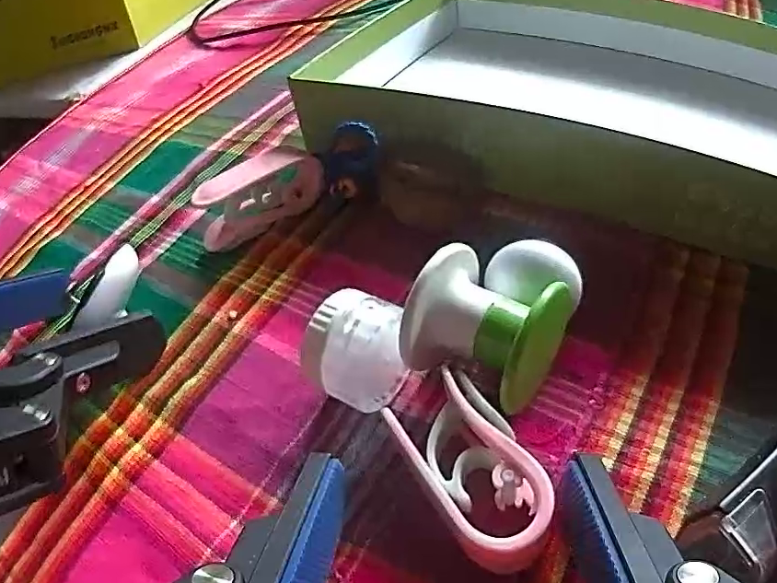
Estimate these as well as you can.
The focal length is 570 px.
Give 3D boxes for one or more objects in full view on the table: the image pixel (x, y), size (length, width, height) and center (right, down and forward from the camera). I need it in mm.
white green plastic knob: [515, 321], [44, 32, 31], [28, 7, 137] mm
clear plastic jar: [350, 351], [22, 21, 26], [-6, 18, 138] mm

